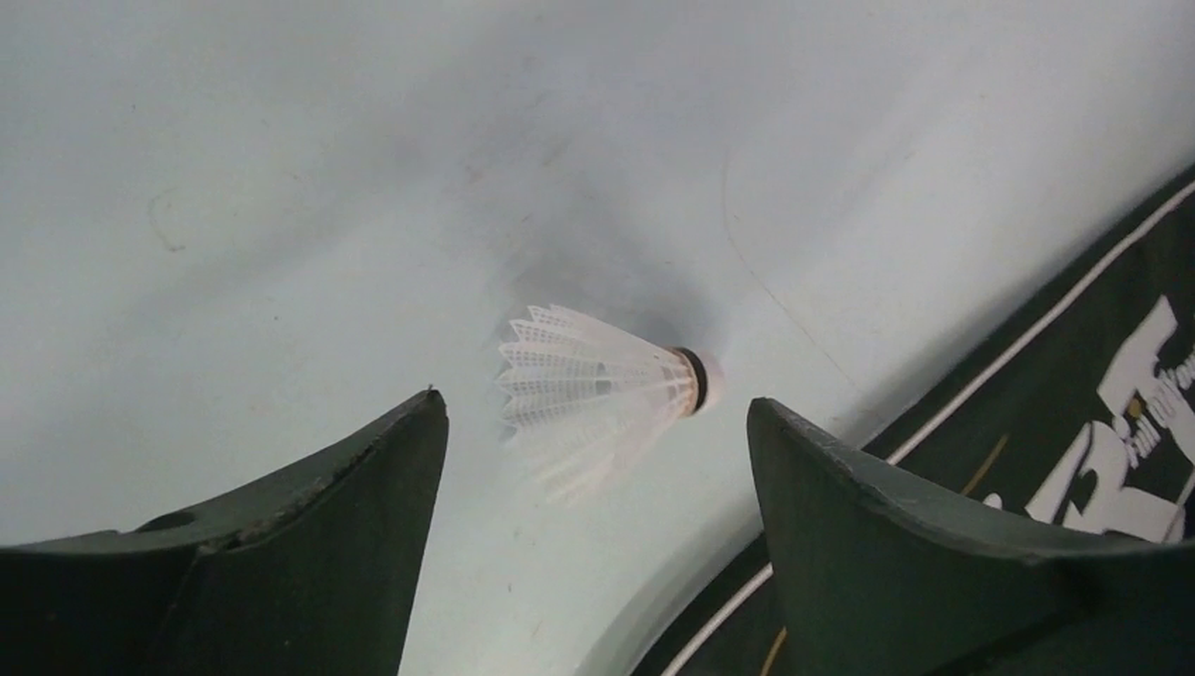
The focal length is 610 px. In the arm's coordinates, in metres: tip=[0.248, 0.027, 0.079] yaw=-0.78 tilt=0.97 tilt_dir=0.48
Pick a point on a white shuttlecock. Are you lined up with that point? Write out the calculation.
White shuttlecock: at (603, 387)
Where the gripper would land if lowered vertically: (511, 392)
Offset right in the picture ≈ 0.035 m
Offset up in the picture ≈ 0.001 m
Picture right, in the arm's axes = (cos(yaw), sin(yaw)) = (cos(-0.78), sin(-0.78)) = (0.711, -0.703)
Picture up, in the arm's axes = (-sin(yaw), cos(yaw)) = (0.703, 0.711)
Move = offset right × picture right + offset up × picture up = 0.035 × (0.711, -0.703) + 0.001 × (0.703, 0.711) = (0.026, -0.024) m
New position = tip + move = (0.248, 0.027) + (0.026, -0.024) = (0.274, 0.003) m
Length of the move = √(0.026² + (-0.024)²) = 0.035 m
Lined up (within 0.02 m)? 0.035 ≥ 0.02, so no
